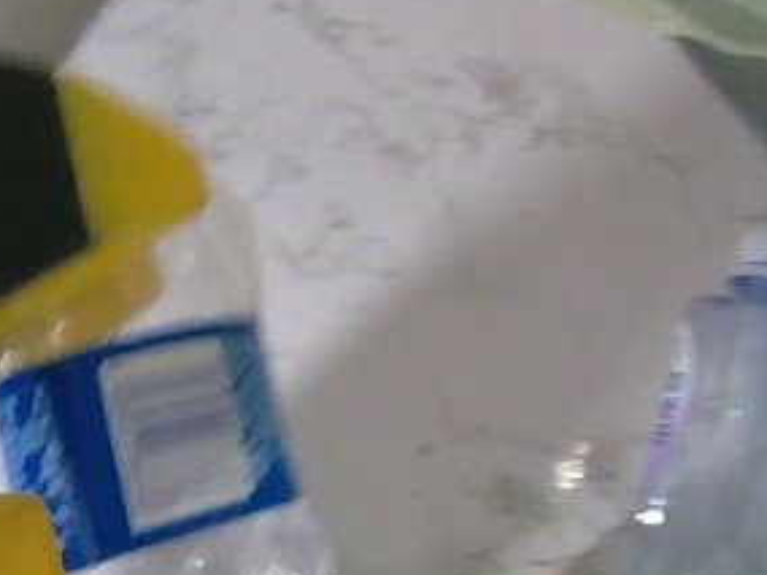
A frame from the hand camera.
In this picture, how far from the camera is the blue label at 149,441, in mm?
The depth is 209 mm.
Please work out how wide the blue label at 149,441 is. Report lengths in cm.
Something like 5.3 cm.
